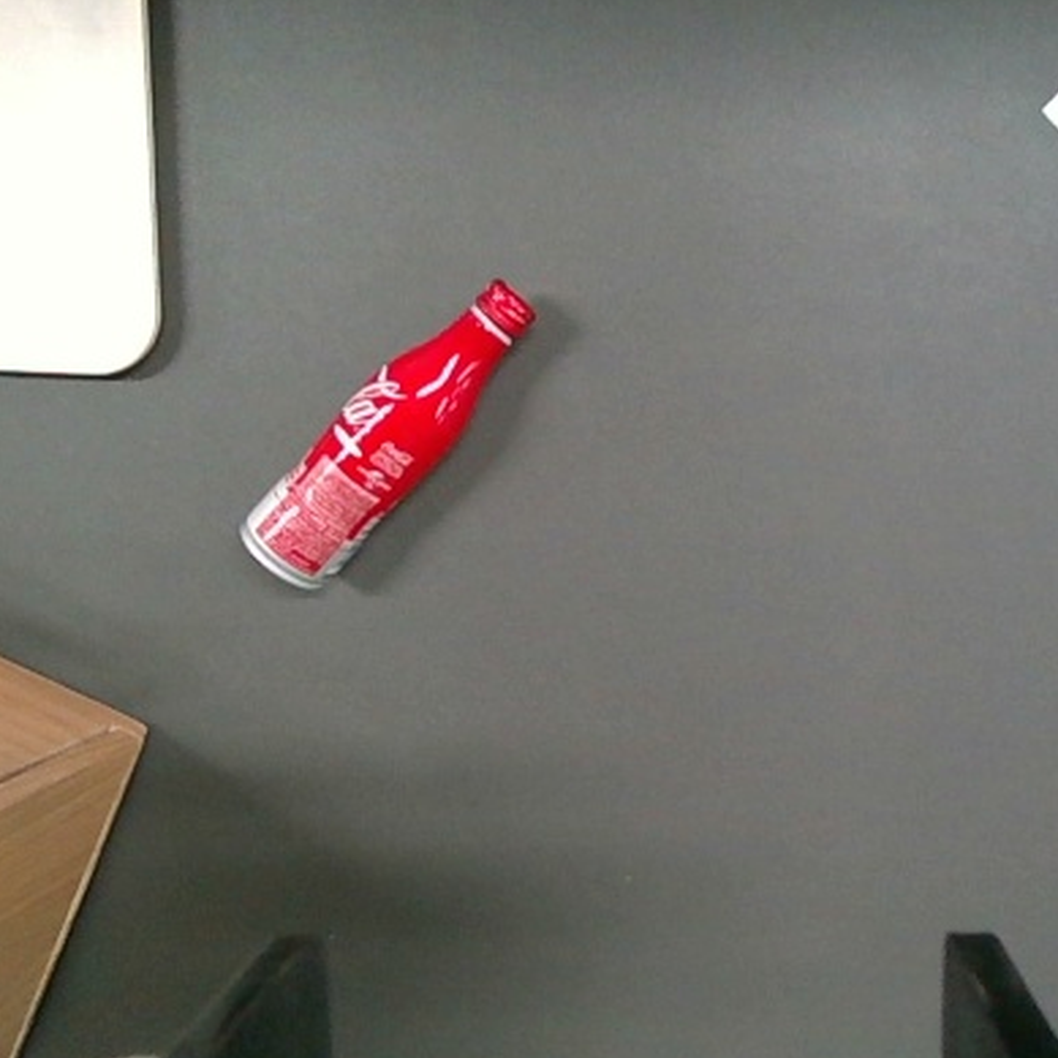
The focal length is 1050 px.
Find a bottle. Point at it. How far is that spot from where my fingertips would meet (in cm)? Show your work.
Where the fingertips would meet: at (623, 954), depth ≈ 15.5 cm
Bottle: at (395, 428), depth ≈ 50.2 cm
Forward = object depth − fingertip depth = 50.2 − 15.5 = 34.7 cm
Right of the fingertips ≈ -13.1 cm
Down from the fingertips ≈ -13.3 cm
Total distance = √(forward² + right² + down²) = √(34.7² + (-13.1)² + (-13.3)²) = 39.4 cm
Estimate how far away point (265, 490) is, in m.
0.571
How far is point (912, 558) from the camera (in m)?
0.569
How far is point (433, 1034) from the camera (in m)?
0.617
